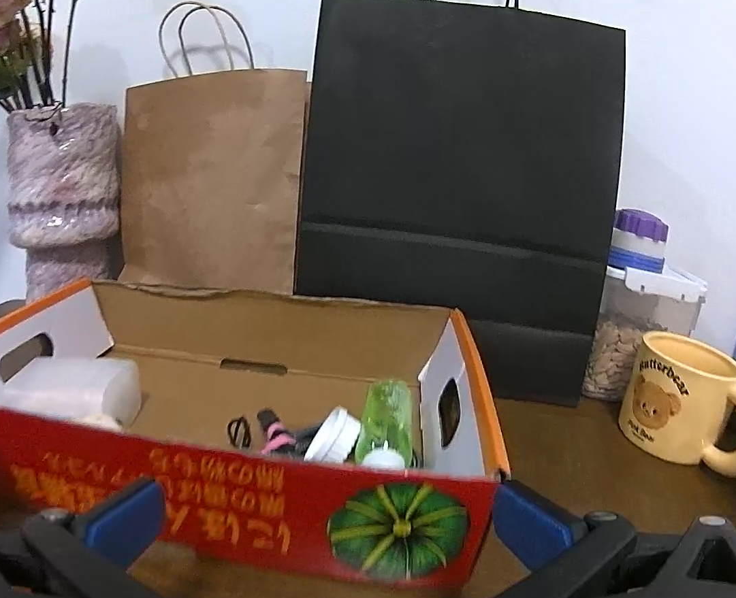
The scene depth at the surface at (7, 0) is 0.307 m.
The scene depth at the surface at (276, 260) is 0.462 m.
The scene depth at the surface at (397, 539) is 0.195 m.
The scene depth at the surface at (729, 484) is 0.299 m.
